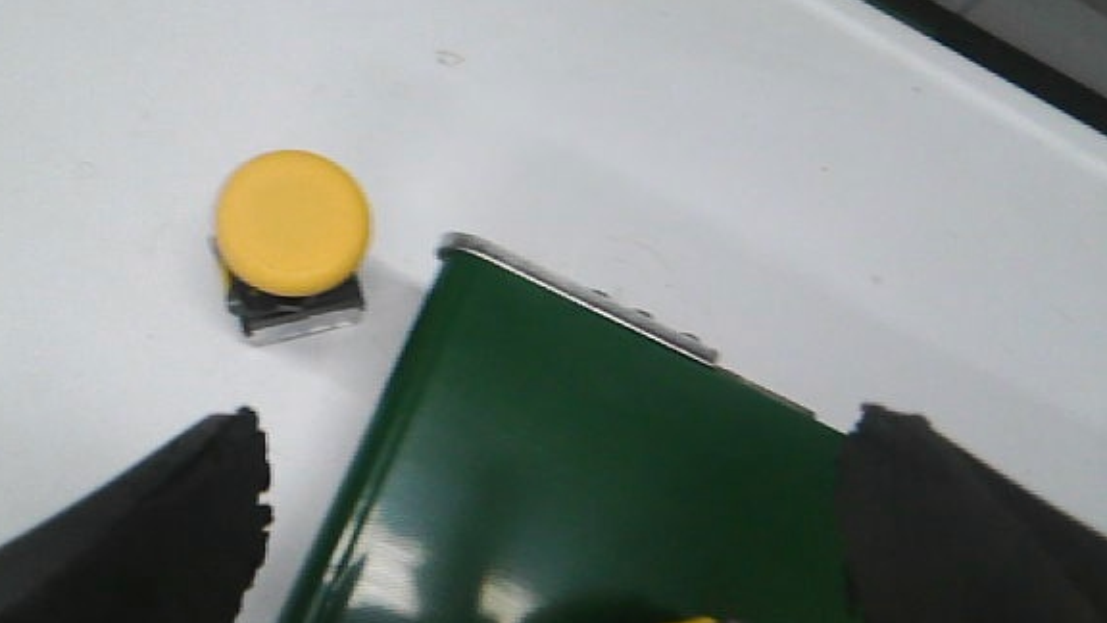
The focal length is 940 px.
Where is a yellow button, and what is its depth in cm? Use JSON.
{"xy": [291, 212], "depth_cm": 23.6}
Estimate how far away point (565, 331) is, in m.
0.252
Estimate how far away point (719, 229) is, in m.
0.352
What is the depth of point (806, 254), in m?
0.359
